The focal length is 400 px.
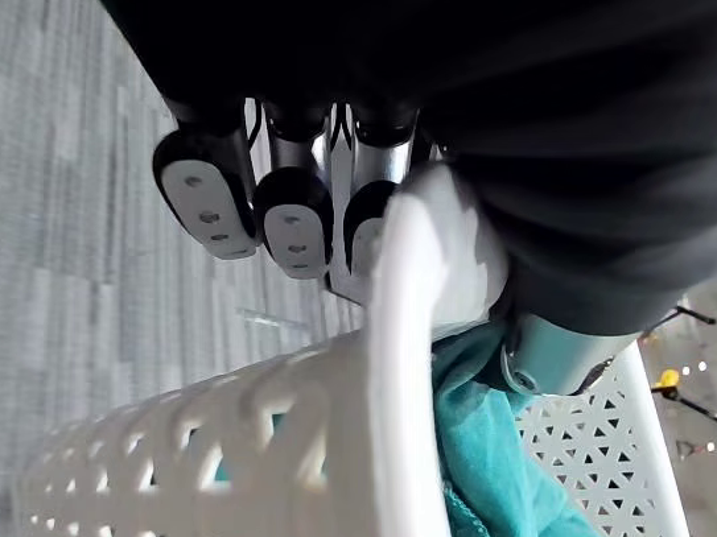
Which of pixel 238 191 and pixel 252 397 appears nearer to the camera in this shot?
pixel 252 397

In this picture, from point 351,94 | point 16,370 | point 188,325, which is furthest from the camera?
point 188,325

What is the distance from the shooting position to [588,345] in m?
0.073

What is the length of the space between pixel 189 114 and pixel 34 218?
73.9cm

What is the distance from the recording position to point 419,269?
6.0 cm

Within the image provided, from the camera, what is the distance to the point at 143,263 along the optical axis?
80.4cm

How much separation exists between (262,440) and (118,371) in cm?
74.8

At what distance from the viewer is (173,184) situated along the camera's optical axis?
97 millimetres

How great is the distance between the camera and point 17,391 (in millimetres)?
571

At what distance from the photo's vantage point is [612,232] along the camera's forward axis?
5.4 centimetres

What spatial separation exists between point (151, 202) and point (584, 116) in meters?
0.935

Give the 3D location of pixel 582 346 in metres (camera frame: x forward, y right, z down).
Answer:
(0.073, 0.043, 0.015)

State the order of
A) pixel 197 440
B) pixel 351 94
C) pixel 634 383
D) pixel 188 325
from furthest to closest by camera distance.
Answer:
pixel 188 325 → pixel 634 383 → pixel 197 440 → pixel 351 94

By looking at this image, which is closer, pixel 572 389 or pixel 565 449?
pixel 572 389

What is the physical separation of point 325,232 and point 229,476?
0.063m

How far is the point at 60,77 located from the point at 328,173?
89.1cm

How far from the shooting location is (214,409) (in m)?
0.089

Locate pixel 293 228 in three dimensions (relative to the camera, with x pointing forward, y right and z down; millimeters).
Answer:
(108, -17, -10)

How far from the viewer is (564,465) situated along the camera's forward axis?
193 millimetres

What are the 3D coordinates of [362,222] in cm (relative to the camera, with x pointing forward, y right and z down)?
(10.3, 0.1, -1.2)

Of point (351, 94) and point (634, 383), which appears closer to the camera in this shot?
point (351, 94)

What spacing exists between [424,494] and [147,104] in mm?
1066

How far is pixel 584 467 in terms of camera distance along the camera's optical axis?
189 mm
